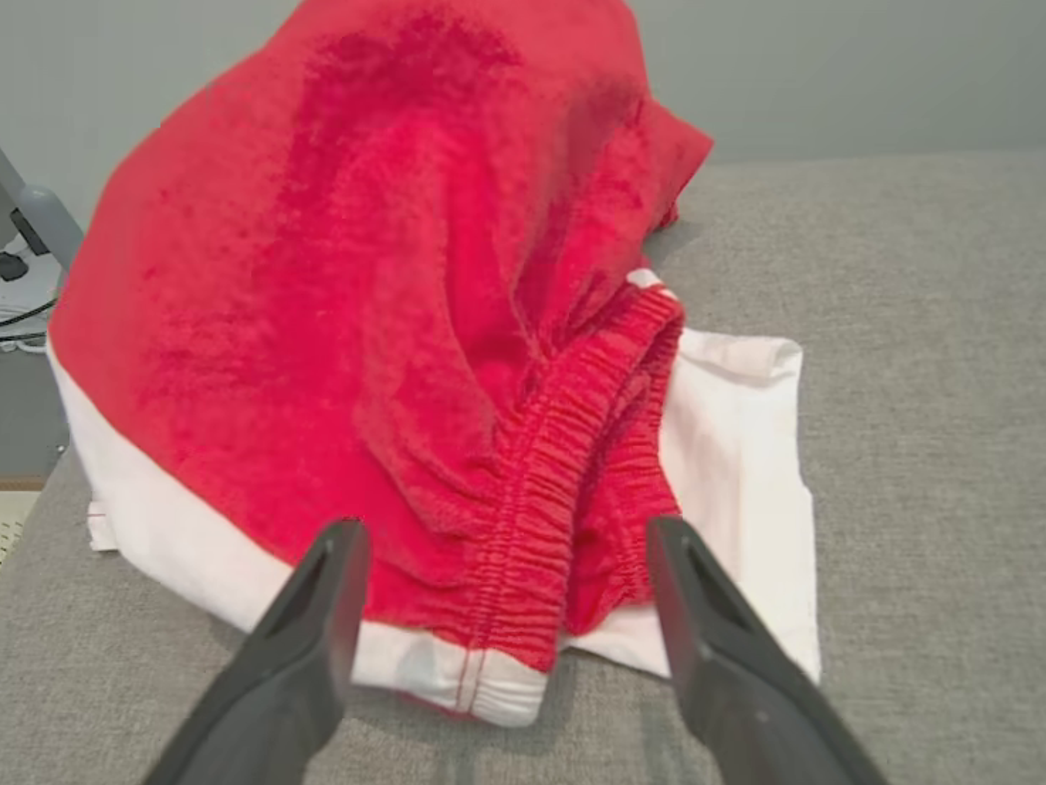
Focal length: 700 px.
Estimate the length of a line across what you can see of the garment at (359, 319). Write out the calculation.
Actual size ≈ 16.3 cm
Endpoints: (63, 295), (681, 346)
Apparent size = √((681 − 63)² + (346 − 295)²) = 620 px
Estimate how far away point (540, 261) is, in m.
0.167
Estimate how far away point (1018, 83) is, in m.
0.514
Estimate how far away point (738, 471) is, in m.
0.193
